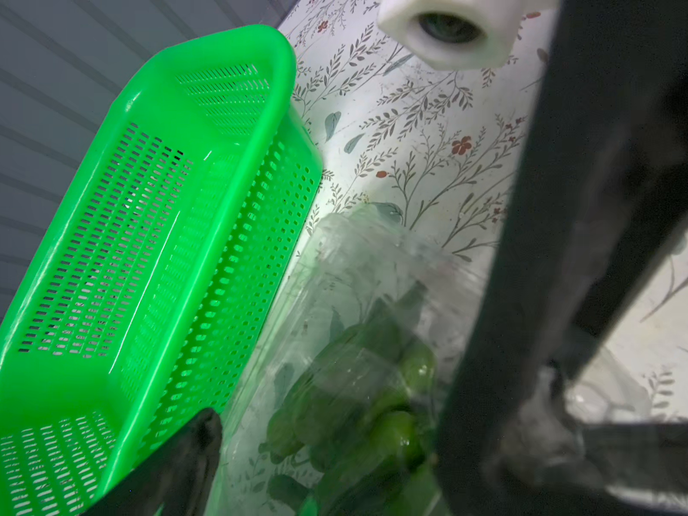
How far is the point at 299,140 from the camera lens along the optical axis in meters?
0.218

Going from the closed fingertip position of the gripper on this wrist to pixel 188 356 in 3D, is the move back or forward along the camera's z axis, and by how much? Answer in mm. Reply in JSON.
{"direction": "forward", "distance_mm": 88}

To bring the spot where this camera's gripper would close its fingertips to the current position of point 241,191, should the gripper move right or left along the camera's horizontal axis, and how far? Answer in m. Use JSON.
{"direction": "left", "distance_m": 0.063}

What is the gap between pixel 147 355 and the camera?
1.055 ft

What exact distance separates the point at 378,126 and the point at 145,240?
29.7 centimetres

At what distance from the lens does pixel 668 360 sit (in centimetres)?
12.8

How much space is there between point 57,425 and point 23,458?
0.039m

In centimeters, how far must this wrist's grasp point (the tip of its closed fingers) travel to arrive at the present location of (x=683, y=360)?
15.4

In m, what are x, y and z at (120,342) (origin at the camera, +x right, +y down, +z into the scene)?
(-0.262, 0.093, 0.349)

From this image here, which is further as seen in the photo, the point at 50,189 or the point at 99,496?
the point at 50,189

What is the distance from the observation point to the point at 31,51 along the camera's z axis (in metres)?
0.329

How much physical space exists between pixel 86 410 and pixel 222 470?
0.605 feet

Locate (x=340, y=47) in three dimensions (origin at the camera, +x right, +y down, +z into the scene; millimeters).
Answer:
(-3, -215, 314)

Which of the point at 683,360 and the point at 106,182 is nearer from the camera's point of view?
the point at 683,360

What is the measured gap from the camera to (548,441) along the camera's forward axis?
0.208ft

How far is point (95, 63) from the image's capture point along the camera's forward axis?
360mm

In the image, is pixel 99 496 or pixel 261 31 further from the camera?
pixel 261 31

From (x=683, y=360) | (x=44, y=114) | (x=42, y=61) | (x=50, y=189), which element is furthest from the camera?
(x=50, y=189)

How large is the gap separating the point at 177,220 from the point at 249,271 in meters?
0.213

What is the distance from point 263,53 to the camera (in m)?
0.209

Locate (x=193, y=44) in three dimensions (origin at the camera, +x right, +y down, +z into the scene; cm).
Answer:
(-12.8, -17.1, 25.2)

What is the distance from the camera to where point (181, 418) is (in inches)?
7.71

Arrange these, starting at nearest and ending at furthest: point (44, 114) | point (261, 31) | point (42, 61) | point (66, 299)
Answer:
point (261, 31), point (66, 299), point (42, 61), point (44, 114)

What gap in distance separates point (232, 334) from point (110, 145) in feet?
0.835

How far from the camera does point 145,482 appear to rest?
0.219 feet

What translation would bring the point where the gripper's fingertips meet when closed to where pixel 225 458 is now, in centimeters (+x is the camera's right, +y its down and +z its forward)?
(-9.9, 10.1, 14.1)

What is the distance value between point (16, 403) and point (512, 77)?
50.6cm
